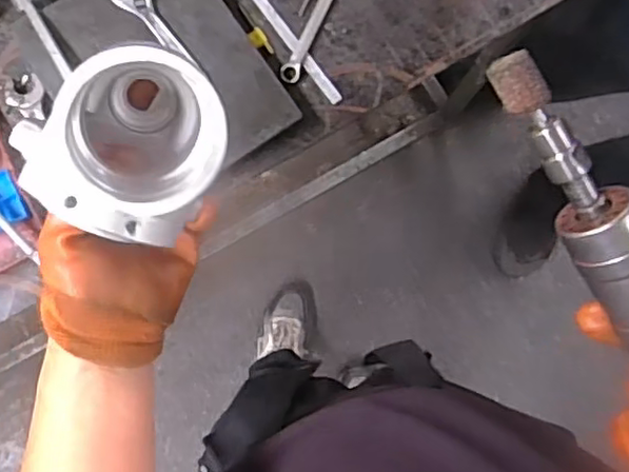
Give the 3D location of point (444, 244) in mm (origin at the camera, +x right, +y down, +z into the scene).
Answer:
(313, 16, 1635)

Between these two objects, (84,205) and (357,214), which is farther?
(357,214)

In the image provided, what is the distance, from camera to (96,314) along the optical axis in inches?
14.54

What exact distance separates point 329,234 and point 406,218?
193 millimetres

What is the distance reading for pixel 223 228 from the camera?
139.9cm

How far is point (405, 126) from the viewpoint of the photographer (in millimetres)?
1482

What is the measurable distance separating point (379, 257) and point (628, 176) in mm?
601

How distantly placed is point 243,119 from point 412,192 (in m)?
1.006

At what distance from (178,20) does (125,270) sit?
382 millimetres

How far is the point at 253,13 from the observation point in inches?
27.81

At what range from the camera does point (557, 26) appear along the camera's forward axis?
40.87 inches

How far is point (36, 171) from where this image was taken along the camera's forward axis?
0.295 metres

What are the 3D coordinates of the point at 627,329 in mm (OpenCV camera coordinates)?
(147, 43, 323)

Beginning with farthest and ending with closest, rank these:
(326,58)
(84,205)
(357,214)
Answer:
(357,214), (326,58), (84,205)

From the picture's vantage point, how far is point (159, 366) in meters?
1.506

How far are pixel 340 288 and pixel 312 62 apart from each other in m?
1.020

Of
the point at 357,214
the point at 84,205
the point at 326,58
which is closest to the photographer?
the point at 84,205

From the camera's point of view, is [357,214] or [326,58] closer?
[326,58]

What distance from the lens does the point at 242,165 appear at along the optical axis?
67.6 cm

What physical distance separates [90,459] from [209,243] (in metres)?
1.018

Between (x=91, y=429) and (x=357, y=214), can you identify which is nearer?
(x=91, y=429)

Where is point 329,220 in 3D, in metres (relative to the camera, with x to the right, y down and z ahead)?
(0.033, -0.043, 1.637)

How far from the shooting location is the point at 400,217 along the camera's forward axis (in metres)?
1.642
